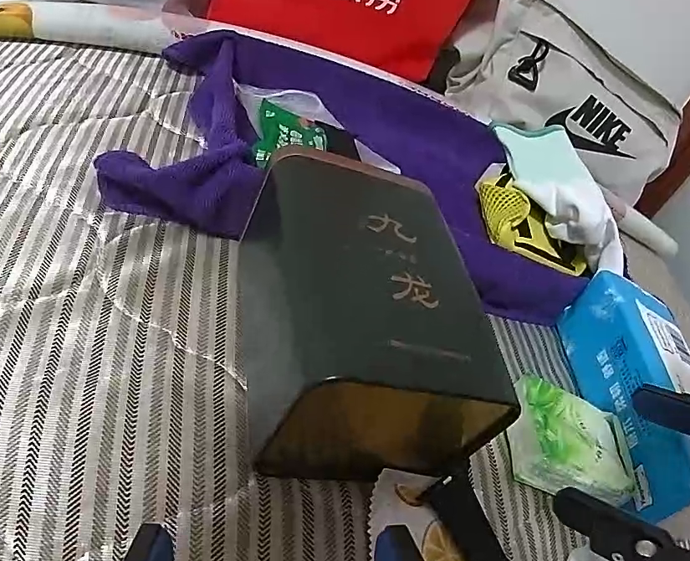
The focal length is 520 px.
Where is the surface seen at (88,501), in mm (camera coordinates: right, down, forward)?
(-81, 67, 136)

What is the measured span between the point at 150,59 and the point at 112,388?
30.7cm

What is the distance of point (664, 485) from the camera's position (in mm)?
217

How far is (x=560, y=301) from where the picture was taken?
316 mm

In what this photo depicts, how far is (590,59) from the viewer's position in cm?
50.7

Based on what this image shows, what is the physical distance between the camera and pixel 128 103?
0.308m

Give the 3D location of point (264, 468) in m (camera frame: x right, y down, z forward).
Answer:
(-0.027, 0.064, 0.167)

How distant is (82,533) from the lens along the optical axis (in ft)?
0.419

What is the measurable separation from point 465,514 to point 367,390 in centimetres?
9.0

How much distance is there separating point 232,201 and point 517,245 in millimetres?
211

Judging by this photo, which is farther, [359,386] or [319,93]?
[319,93]

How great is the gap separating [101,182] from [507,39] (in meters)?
0.459

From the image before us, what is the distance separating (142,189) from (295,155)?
0.236 feet

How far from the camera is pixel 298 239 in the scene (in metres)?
0.172

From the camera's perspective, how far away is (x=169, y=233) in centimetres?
23.6

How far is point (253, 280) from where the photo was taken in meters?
0.206

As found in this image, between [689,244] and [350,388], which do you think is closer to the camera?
[350,388]

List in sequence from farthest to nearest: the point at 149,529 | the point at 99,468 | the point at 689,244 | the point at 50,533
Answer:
1. the point at 689,244
2. the point at 99,468
3. the point at 50,533
4. the point at 149,529

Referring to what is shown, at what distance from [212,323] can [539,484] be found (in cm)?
16.7

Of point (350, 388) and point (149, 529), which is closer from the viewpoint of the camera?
point (149, 529)

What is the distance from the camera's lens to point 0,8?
0.977 feet

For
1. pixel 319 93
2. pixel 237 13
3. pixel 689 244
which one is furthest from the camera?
pixel 689 244

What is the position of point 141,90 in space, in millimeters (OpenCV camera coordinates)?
(-135, -141, 327)
